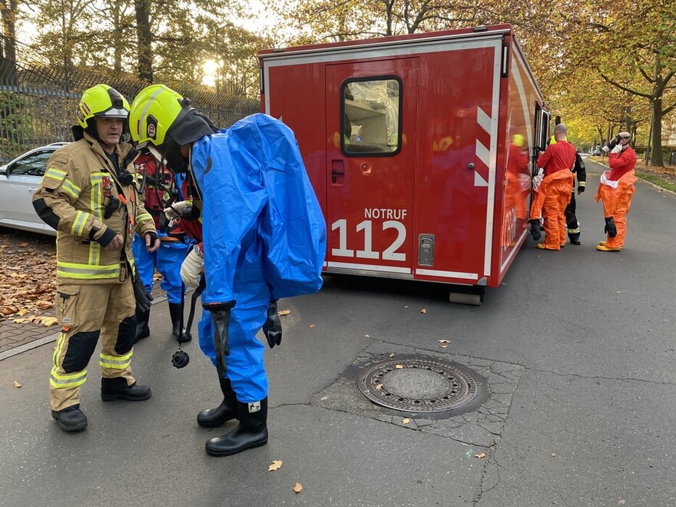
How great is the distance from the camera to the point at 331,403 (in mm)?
3426

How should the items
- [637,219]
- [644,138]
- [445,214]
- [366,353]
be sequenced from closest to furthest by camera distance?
[366,353], [445,214], [637,219], [644,138]

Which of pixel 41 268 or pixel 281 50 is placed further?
pixel 41 268

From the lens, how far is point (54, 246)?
27.6 feet

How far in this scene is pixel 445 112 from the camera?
17.0 ft

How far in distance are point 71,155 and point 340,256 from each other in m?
3.45

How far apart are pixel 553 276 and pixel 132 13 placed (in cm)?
1547

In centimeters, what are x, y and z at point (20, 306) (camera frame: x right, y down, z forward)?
(-347, 57, 550)

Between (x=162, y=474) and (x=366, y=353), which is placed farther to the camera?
(x=366, y=353)

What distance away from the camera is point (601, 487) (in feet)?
8.38

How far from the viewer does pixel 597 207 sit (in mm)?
14914

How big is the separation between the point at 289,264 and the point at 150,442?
55.5 inches

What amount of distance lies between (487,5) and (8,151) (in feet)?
41.5

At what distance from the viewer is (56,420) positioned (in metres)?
3.21

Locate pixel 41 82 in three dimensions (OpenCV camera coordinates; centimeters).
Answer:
(-565, -325, 958)

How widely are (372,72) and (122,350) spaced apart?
376 centimetres

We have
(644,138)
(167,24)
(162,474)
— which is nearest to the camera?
(162,474)

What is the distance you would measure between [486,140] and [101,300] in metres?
3.80

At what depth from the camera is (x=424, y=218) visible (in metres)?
5.49

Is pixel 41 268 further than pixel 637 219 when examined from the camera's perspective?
No

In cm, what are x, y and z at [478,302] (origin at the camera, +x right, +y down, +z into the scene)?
(155, 54, 553)

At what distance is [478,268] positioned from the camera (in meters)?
5.36

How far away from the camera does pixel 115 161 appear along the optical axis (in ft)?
10.8
